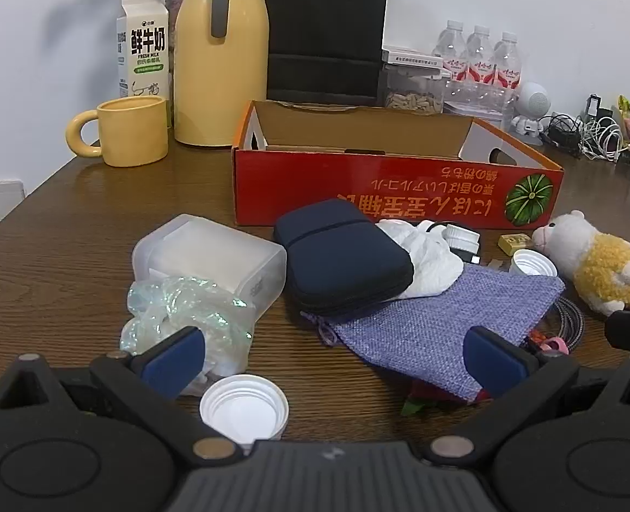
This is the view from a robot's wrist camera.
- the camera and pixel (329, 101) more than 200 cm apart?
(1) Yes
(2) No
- 2
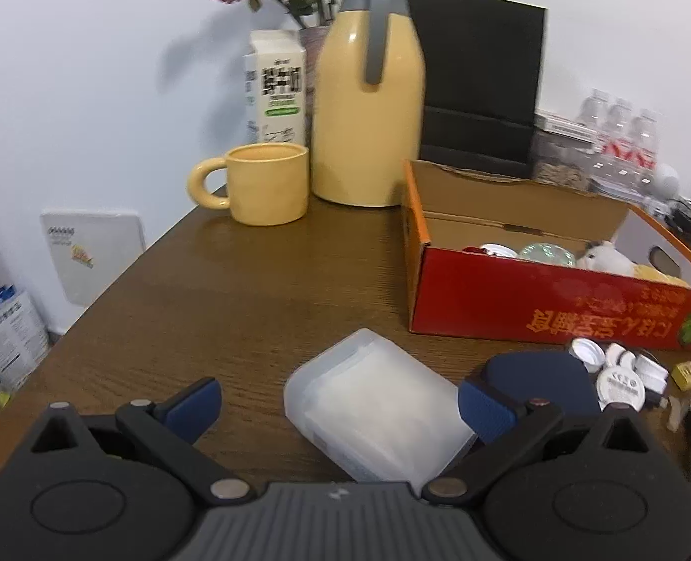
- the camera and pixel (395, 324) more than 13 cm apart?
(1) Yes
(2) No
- 1
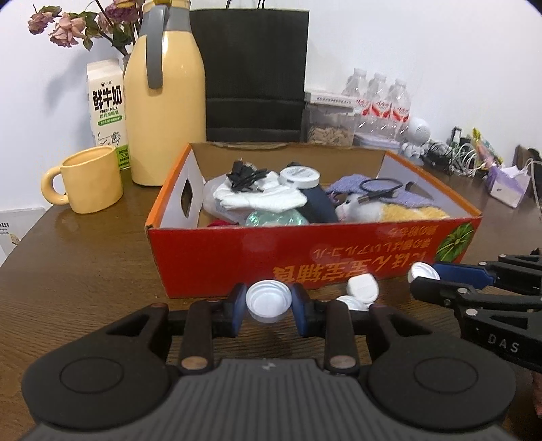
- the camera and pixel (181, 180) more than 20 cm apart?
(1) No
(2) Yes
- 2
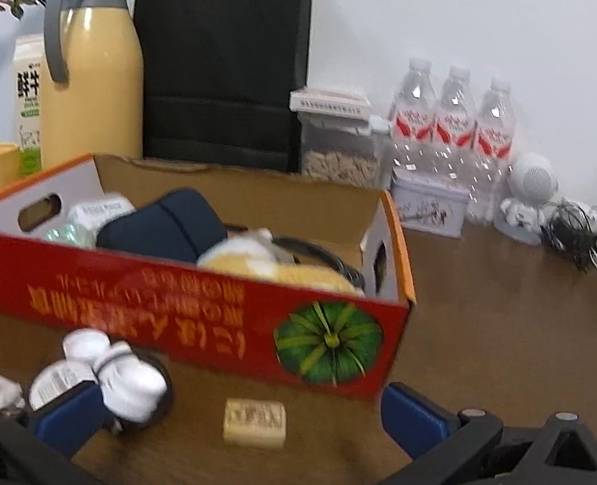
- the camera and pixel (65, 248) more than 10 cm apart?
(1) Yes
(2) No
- 1
